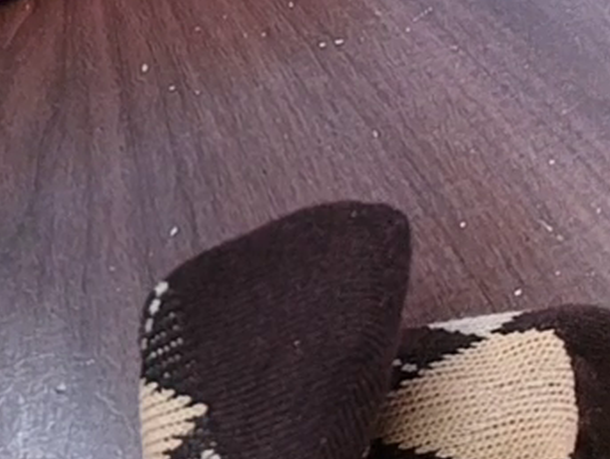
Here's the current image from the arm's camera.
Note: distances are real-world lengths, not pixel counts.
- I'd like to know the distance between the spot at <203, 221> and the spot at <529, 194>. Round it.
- They're about 9 centimetres apart.
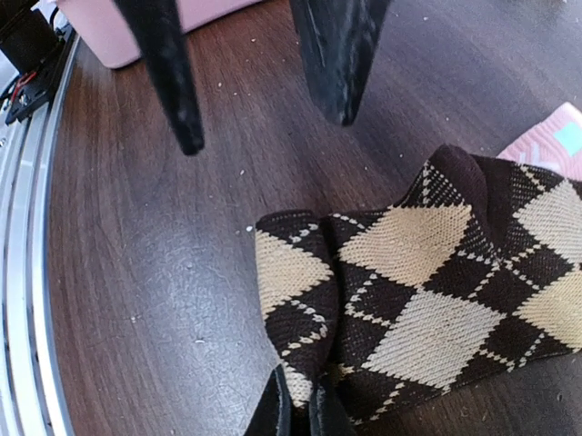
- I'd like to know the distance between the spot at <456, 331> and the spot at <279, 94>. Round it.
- They're about 14 centimetres apart.
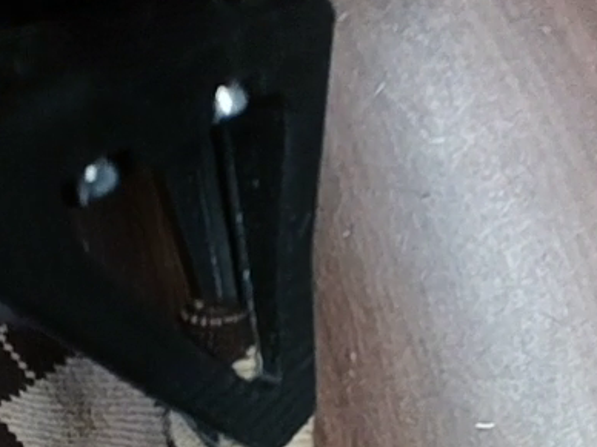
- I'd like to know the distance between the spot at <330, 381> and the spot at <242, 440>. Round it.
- They're about 3 centimetres apart.
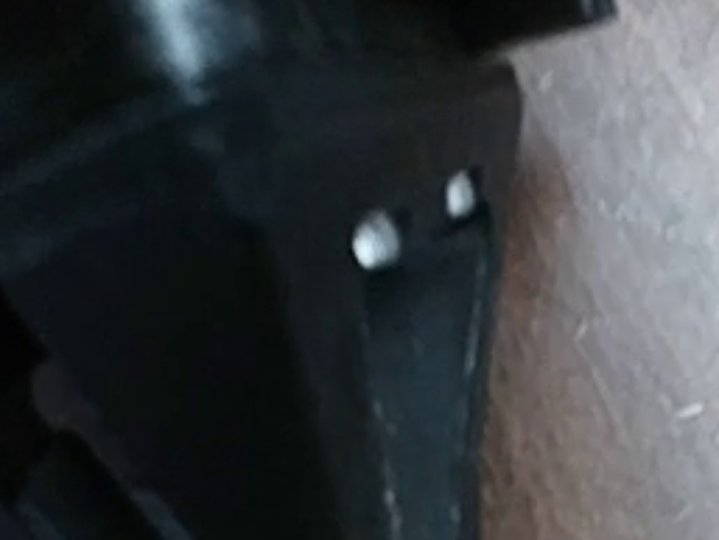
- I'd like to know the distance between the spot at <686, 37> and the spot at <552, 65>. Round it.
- They're about 2 centimetres apart.
